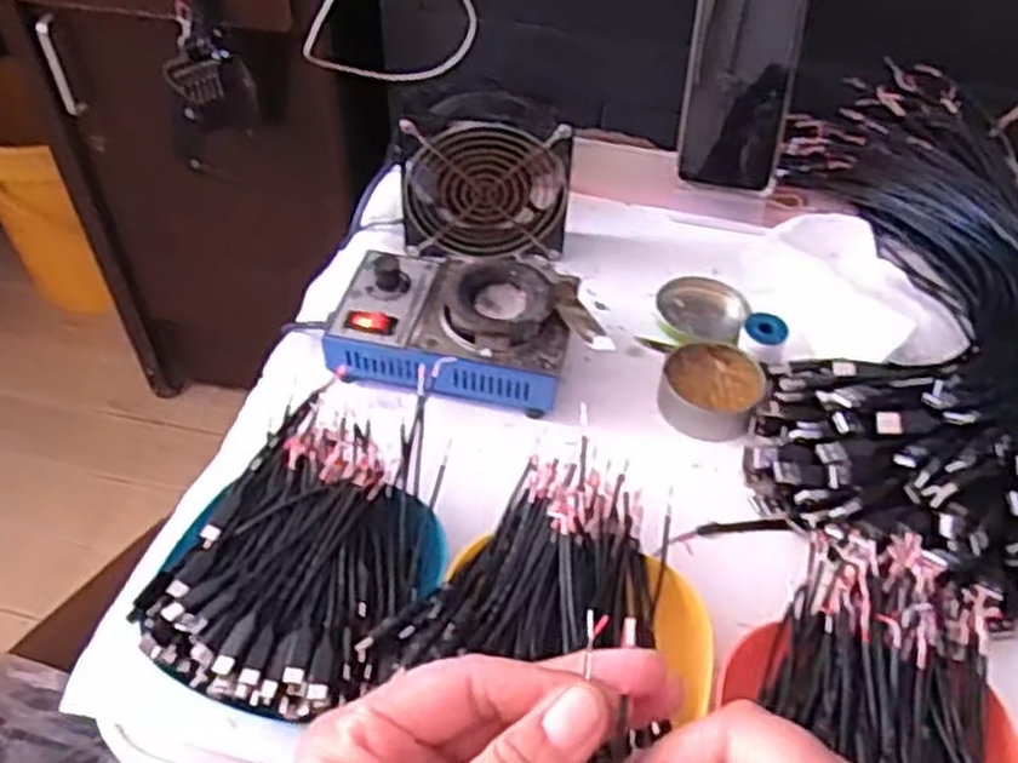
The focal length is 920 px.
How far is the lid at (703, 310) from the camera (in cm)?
65.9
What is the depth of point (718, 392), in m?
0.576
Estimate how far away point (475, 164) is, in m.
0.633
